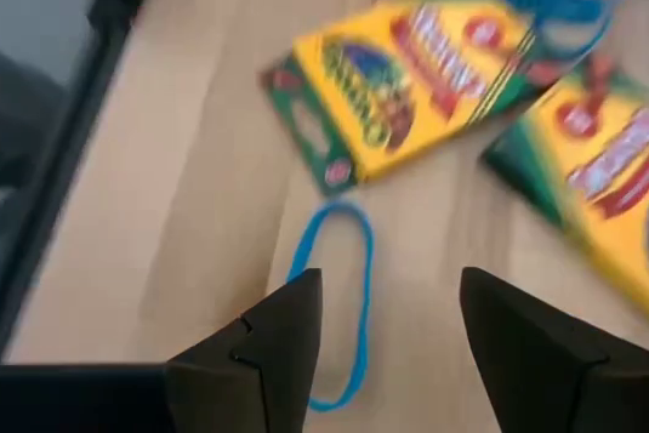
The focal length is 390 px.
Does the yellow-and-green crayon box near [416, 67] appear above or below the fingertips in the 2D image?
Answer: The yellow-and-green crayon box near [416, 67] appears above the fingertips in the 2D image.
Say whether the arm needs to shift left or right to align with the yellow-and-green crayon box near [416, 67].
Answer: That's right.
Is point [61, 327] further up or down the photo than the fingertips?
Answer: Point [61, 327] is further down in the photo.
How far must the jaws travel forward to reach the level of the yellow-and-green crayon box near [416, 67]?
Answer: It's 8.5 cm.
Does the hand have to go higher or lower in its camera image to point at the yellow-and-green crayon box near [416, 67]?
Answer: Direction: up.
